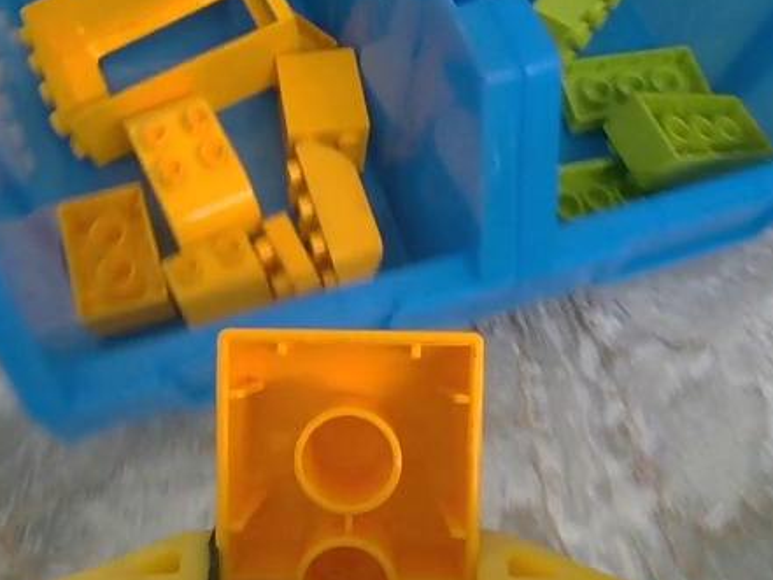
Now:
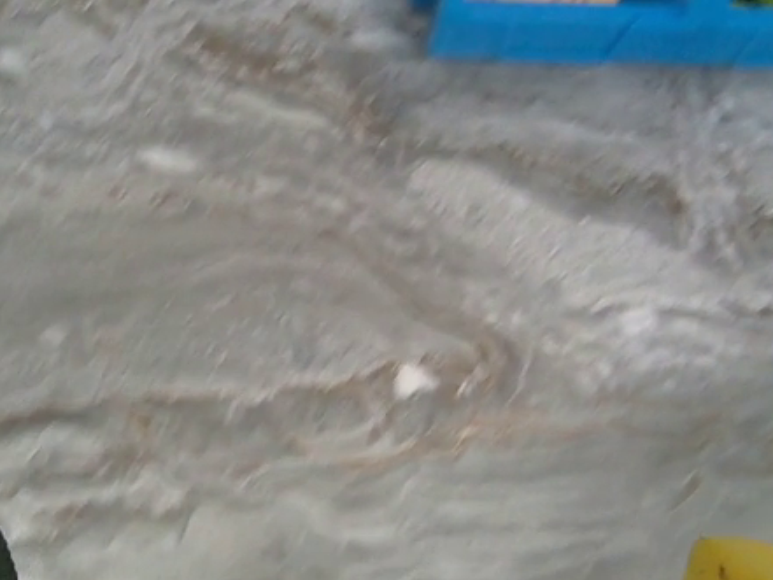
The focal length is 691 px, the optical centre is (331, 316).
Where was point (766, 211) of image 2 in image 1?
[705, 519]
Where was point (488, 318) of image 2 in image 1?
out of view
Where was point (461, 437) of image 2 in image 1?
out of view
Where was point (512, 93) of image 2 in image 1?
hidden
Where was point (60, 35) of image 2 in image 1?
out of view
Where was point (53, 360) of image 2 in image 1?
out of view
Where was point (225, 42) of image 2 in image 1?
out of view
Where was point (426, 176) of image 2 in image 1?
out of view
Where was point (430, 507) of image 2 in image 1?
out of view
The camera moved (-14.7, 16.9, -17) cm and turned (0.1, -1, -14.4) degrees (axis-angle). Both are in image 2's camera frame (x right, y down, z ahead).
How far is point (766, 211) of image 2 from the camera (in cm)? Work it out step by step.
Same point in image 1: (705, 519)
Lens distortion: small
Without the rotation = (705, 519) rotated by (-0.1, 1, 14.4) degrees = (658, 611)
Parallax in y = 611 - 211 = 400 px
Pixels from centre = 611 - 316 = 295 px
Depth = (focal length × move down - pixels from centre × move ahead) / parallax = (691 × 16.9 - 295 × (-17)) / 400 = (11677.9 - (-5015)) / 400 = 16692.9 / 400 = 41.7 cm
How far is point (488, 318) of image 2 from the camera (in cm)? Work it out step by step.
Same point in image 1: out of view, so can't triangulate
Estimated depth ≈ 36.7 cm
